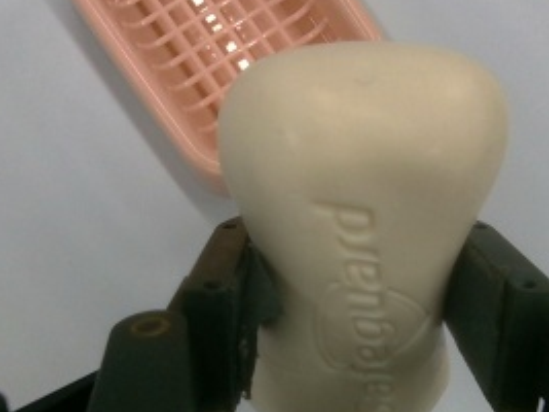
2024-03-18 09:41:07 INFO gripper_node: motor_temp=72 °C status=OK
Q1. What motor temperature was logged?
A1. 72 °C

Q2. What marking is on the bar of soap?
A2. Embossed "Safeguard" lettering

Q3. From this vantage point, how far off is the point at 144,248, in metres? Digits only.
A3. 0.183

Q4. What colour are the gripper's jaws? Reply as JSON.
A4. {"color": "black"}

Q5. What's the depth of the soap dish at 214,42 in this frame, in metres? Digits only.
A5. 0.181

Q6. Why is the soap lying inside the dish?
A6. It isn't; the gripper is holding it.

